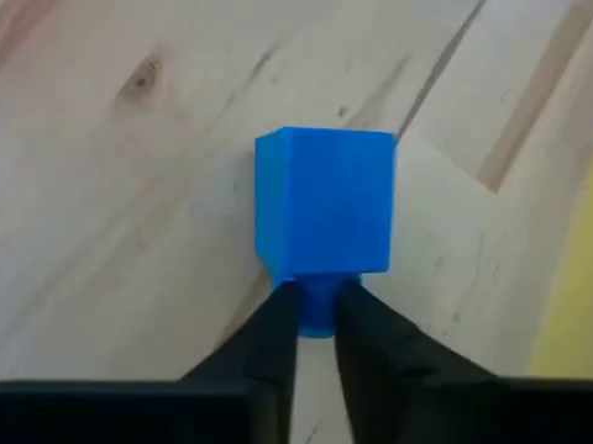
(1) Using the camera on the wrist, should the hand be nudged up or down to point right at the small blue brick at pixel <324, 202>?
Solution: up
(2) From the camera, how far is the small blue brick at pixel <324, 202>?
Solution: 100 millimetres
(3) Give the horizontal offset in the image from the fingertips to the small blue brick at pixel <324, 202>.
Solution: right 2 millimetres
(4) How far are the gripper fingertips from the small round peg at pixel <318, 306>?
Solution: 6 millimetres
